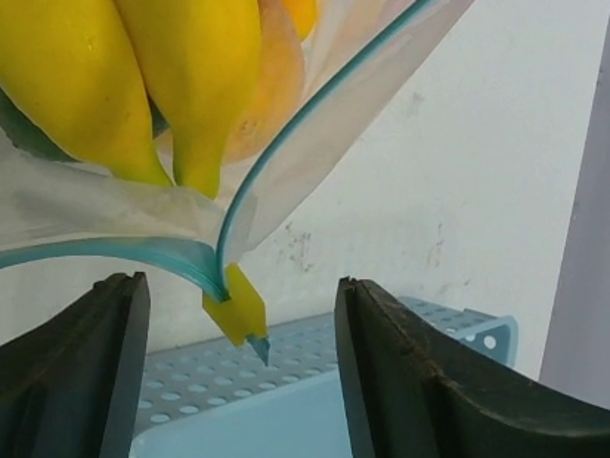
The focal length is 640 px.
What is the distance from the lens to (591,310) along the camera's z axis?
665 mm

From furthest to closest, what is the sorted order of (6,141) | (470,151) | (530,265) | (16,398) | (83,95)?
(530,265) > (470,151) > (6,141) > (83,95) > (16,398)

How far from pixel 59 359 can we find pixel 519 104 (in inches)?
20.27

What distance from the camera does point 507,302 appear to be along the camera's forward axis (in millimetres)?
594

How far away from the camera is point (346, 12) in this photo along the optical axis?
1.279ft

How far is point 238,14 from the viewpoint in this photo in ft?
0.484

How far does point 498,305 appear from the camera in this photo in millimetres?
585

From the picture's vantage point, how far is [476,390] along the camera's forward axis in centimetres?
8.3

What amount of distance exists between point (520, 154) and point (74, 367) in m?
0.523

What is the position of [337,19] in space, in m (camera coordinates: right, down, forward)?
(0.019, -0.126, 0.386)

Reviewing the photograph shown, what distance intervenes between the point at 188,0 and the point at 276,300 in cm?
28.0

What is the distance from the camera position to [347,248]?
43.7 cm

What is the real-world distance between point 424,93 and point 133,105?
340 mm

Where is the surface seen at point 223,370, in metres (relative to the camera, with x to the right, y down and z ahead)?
(-0.042, 0.072, 0.327)

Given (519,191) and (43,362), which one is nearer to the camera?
(43,362)

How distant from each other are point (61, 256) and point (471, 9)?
0.345 metres

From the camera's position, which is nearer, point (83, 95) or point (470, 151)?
point (83, 95)

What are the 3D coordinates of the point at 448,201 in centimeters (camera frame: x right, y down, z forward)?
(10.9, -2.1, 50.2)

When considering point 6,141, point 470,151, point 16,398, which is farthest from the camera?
point 470,151

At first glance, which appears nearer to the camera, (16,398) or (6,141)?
(16,398)

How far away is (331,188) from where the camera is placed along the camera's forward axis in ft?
1.365

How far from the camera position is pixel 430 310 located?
45.4 centimetres

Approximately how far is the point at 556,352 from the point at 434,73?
0.367 metres
